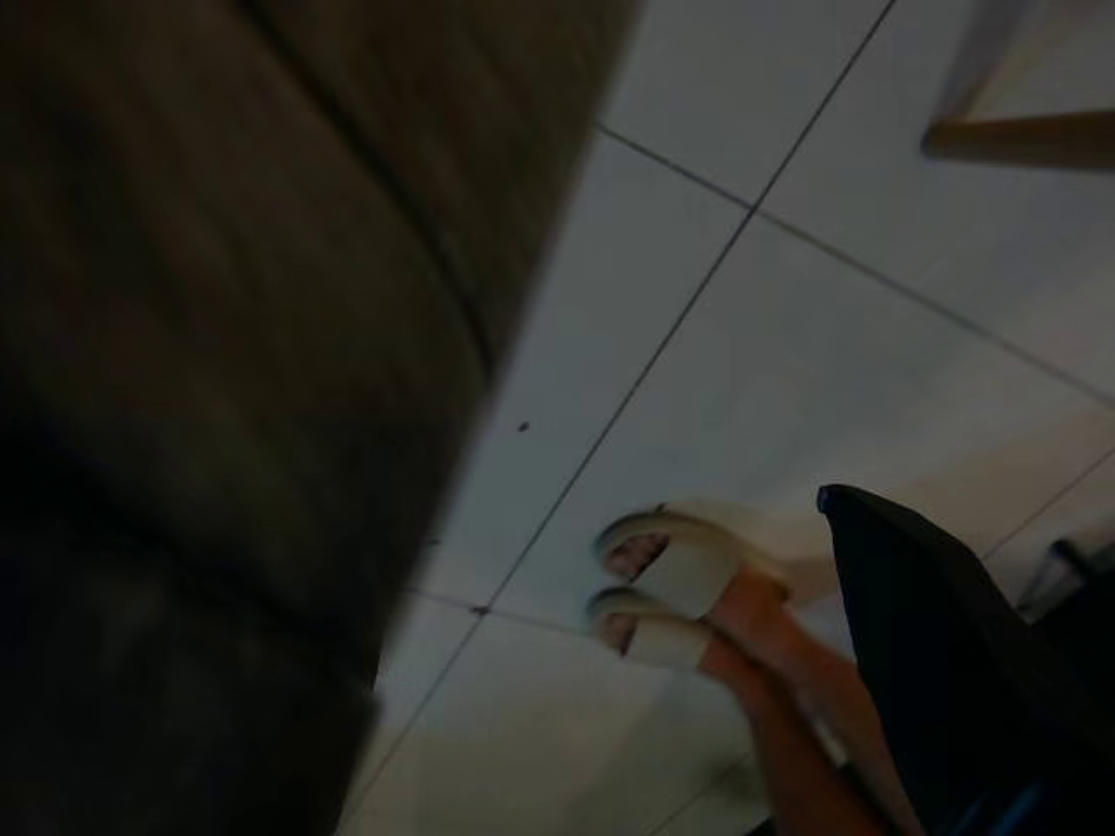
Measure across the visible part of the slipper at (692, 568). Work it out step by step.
Actual size: about 11.2 cm
Edges: (669, 609), (717, 526)
Size in pixels = sqrt((717 - 669)^2 + (609 - 526)^2) = 96 px
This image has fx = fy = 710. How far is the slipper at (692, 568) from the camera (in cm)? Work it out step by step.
Distance from the camera = focal length * actual size / size in pixels = 710 * 11.2 / 96 = 82.8 cm
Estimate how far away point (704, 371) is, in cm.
64.6
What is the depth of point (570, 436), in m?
0.679
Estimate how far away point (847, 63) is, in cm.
51.6
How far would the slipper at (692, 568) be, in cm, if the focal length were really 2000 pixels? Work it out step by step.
Distance from the camera = focal length * actual size / size in pixels = 2000 * 11.2 / 96 = 233.3 cm
